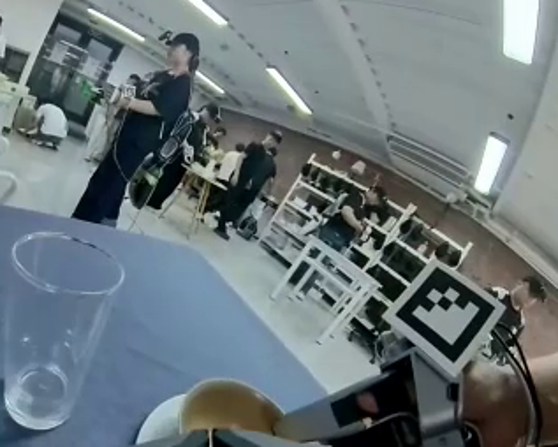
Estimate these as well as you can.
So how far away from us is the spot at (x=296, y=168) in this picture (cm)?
I'd say 522.2 cm.

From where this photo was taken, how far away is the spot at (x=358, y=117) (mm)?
Somewhere near 4546 mm.

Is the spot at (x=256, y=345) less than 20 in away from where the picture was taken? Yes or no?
yes

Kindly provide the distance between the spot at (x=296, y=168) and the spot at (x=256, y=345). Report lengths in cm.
It comes to 500.5 cm.

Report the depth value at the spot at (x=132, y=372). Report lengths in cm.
It's 19.5 cm away.

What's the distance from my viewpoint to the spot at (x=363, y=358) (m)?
I'd estimate 2.919 m.

